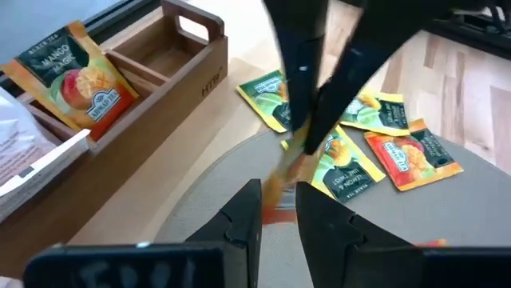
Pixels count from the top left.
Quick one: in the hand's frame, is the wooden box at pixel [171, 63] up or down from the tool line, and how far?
Should be 0.044 metres up.
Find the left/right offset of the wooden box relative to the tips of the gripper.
Just about 0.105 metres left.
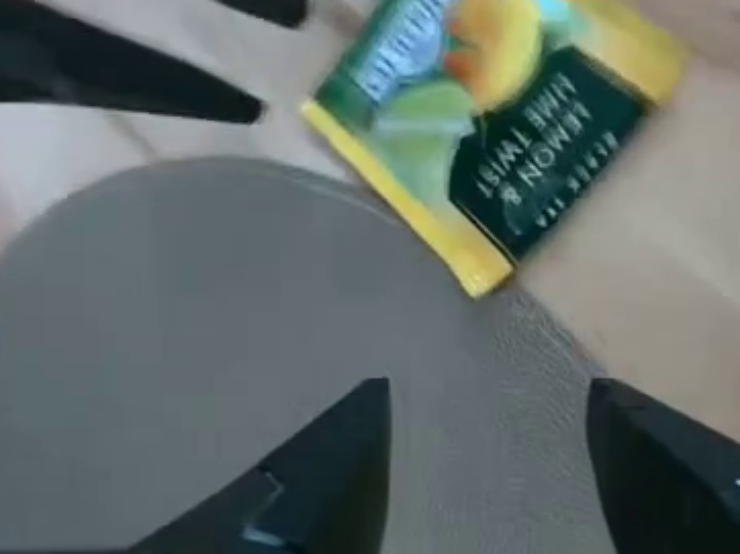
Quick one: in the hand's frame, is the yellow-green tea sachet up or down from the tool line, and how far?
Should be 0.051 metres up.
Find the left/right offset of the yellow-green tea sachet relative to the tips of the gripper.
Just about 0.005 metres right.
